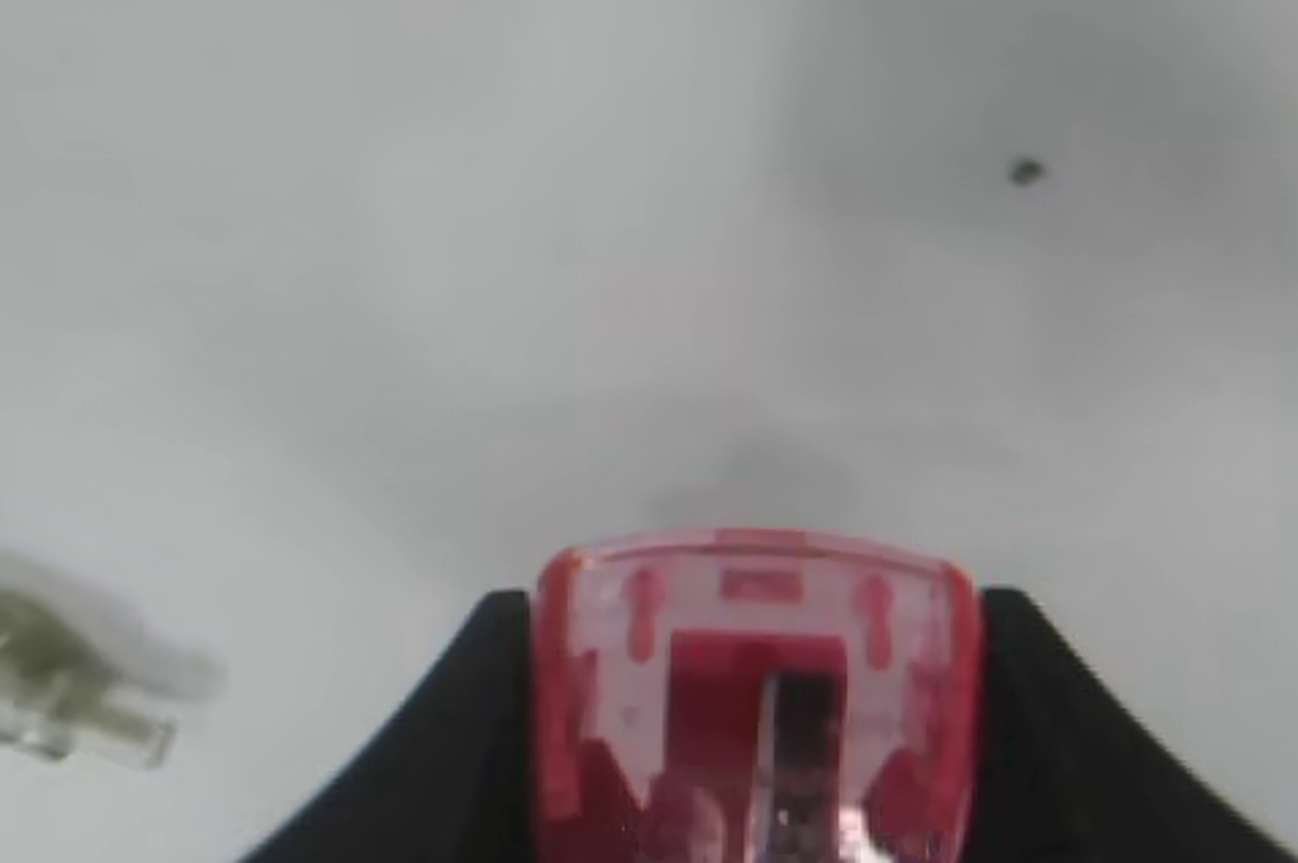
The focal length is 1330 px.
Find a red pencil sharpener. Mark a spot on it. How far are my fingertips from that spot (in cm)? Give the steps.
Where the fingertips would meet: pixel (745, 624), depth ~ 12.1 cm
Red pencil sharpener: pixel (753, 766), depth ~ 10.3 cm
Forward = object depth - fingertip depth = 10.3 - 12.1 = -1.8 cm
Right of the fingertips ~ 0.1 cm
Down from the fingertips ~ 0.7 cm
Distance = sqrt(forward**2 + right**2 + down**2) = sqrt((-1.8)**2 + 0.1**2 + 0.7**2) = 1.9 cm
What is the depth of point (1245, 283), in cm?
14.2
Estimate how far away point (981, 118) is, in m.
0.136
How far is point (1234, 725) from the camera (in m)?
0.166
